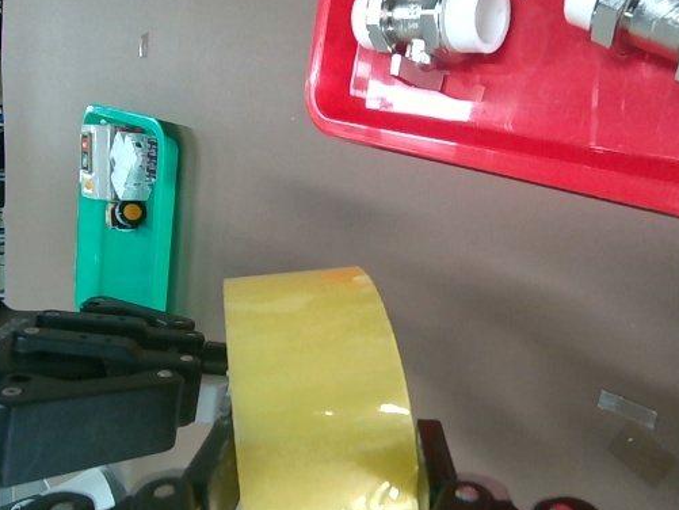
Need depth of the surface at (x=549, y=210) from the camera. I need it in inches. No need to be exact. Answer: 12
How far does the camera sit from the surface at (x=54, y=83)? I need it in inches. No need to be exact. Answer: 37
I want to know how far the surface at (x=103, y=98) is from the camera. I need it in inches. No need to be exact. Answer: 31
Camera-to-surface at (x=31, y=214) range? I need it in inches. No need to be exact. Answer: 43
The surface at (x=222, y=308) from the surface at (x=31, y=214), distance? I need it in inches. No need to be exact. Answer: 29
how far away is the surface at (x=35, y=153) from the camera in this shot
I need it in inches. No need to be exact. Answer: 41
